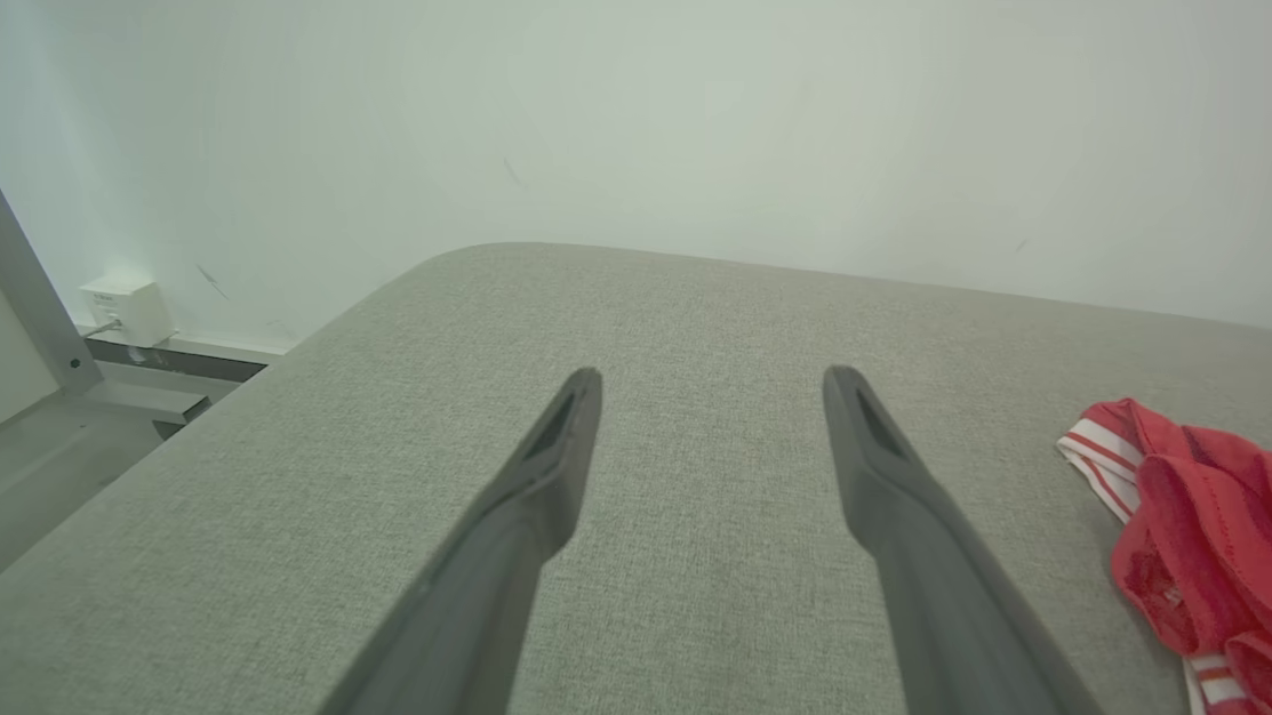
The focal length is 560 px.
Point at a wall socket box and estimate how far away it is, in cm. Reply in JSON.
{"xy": [127, 311], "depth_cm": 72.7}
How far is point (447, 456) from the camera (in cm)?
26.1
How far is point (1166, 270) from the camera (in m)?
0.608
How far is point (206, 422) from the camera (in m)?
0.290
